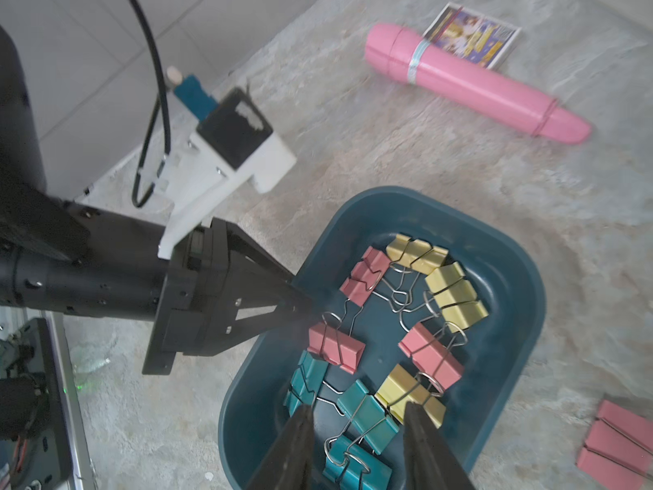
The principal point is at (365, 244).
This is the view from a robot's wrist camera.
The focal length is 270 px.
**Question:** Give the pink tube's location relative to the fingertip point as (x, y, z) in millimetres; axes follow the camera with x right, y down, z forward.
**Answer:** (136, -189, 160)

